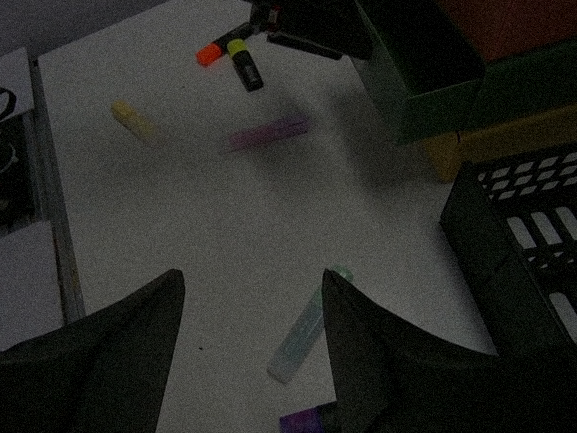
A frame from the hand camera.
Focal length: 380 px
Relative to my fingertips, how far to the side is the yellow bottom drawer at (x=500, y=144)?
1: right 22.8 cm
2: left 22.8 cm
1
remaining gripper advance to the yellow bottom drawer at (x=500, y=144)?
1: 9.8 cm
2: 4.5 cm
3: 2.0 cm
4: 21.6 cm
4
